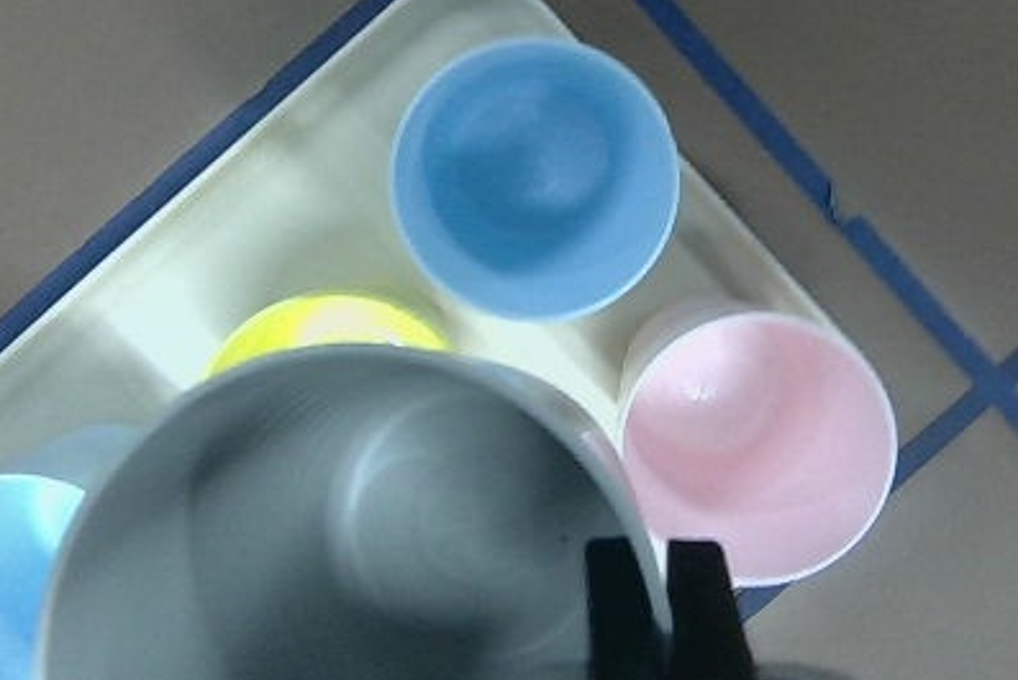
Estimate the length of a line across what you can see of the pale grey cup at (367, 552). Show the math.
Physical size ≈ 7.5 cm
Edge pixels: (44, 614), (631, 503)
Size in pixels = √((631 − 44)² + (614 − 503)²) = 597 px
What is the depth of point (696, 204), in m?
0.380
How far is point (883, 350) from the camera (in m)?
0.394
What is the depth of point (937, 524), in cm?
40.5
